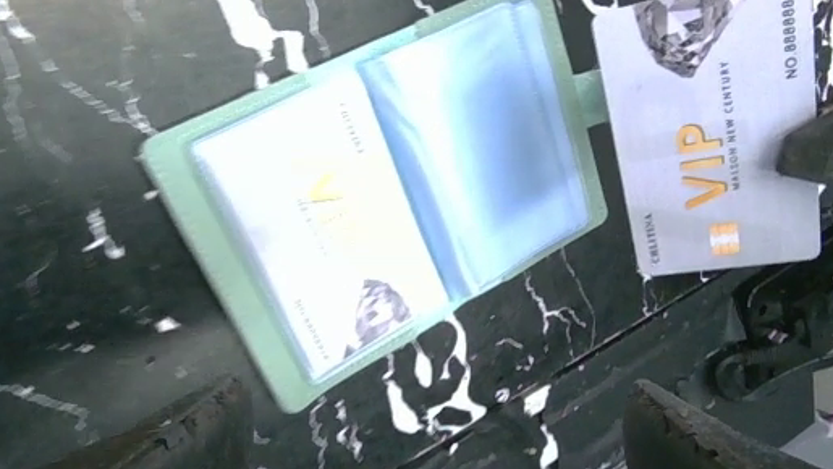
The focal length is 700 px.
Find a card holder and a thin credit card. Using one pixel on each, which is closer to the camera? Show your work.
Card holder: pixel (380, 183), depth ≈ 24.7 cm
Thin credit card: pixel (709, 49), depth ≈ 18.4 cm
Comparison: 18.4 < 24.7
Answer: thin credit card
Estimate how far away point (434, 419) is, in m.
0.292
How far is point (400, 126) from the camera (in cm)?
24.6
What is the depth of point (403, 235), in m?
0.256
